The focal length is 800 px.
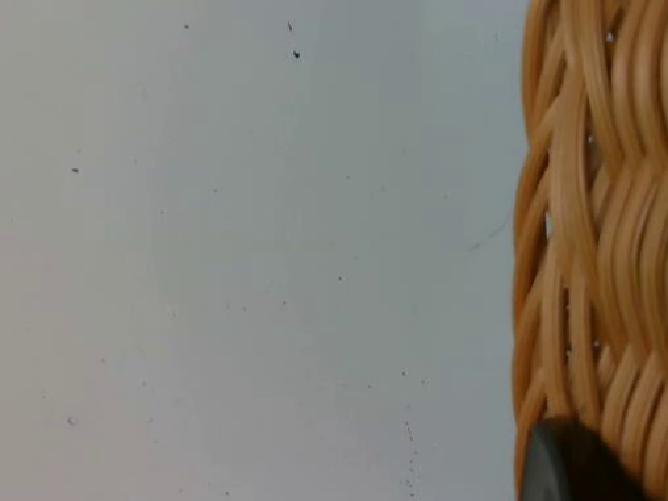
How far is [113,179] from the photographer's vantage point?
0.28 metres

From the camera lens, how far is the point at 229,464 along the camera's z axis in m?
0.29

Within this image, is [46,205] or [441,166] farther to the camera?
[441,166]

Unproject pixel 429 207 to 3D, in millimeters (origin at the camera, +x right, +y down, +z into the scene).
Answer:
(41, -19, 344)

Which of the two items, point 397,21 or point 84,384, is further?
point 397,21

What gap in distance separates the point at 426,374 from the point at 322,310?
0.188 ft

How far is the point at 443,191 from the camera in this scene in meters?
0.35

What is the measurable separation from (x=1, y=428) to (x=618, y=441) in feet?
0.70

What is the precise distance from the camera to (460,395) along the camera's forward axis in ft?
1.14

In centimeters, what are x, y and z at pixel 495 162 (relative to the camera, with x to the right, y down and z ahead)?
(7.2, -3.9, 36.2)

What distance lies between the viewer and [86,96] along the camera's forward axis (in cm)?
27.5

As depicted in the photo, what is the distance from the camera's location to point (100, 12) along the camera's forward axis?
279 millimetres

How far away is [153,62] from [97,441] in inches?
5.24

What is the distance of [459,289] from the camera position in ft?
1.15

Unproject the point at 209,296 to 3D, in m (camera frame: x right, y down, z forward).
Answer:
(-0.045, 0.017, 0.293)

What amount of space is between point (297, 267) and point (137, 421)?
81 millimetres

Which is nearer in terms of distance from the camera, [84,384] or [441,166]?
[84,384]

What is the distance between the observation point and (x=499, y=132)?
364mm

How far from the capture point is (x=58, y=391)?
26.8cm

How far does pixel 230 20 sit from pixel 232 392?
0.14 meters

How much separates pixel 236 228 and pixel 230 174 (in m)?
0.02
